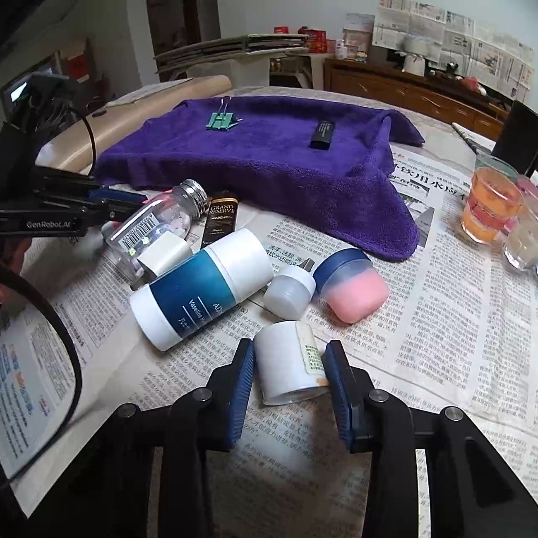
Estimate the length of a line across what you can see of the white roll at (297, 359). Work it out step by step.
Real size ≈ 2.6 cm
Edge pixels: (257, 368), (319, 355)
Apparent size = √((319 − 257)² + (368 − 355)²) = 63 px
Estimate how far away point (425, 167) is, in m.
0.24
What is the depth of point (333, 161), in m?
0.23
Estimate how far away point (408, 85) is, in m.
1.31
